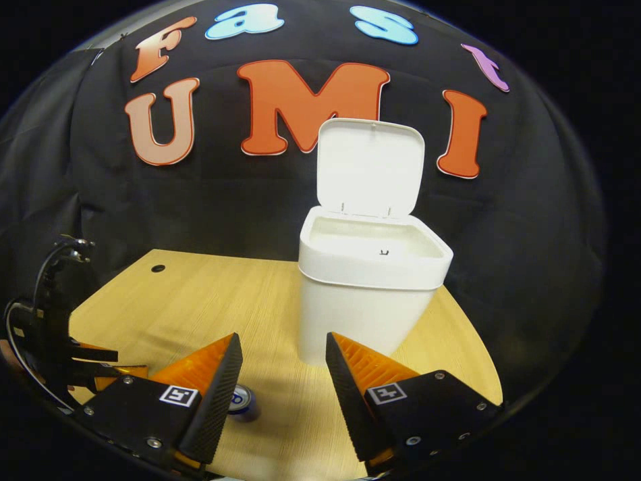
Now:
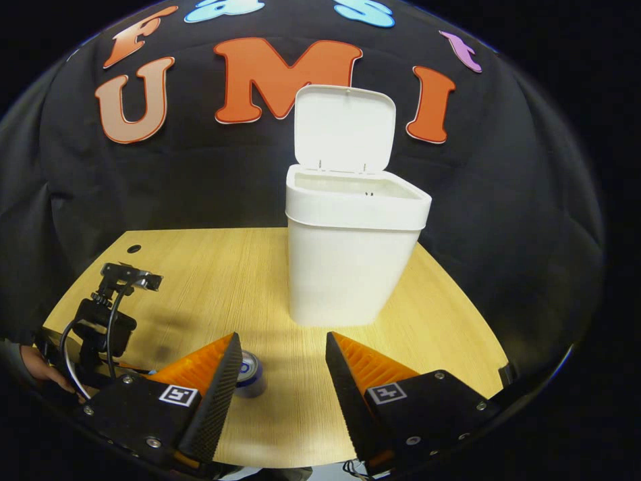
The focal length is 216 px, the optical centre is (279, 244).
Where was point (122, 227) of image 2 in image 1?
[148, 245]
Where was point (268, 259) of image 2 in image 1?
[286, 295]
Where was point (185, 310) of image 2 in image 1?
[199, 335]
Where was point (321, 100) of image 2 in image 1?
[346, 135]
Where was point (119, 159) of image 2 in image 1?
[148, 179]
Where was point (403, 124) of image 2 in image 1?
[434, 159]
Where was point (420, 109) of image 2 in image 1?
[451, 140]
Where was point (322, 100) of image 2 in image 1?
[346, 136]
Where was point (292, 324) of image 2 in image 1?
[299, 363]
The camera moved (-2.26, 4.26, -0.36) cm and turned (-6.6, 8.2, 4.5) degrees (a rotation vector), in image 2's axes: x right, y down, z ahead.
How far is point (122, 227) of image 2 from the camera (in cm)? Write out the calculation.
Match in image 1: (148, 245)
Lens distortion: too large to triangulate
Estimated depth ≈ 71.6 cm
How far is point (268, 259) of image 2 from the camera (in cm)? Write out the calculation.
Match in image 1: (286, 295)
Lens distortion: too large to triangulate
Estimated depth ≈ 59.5 cm
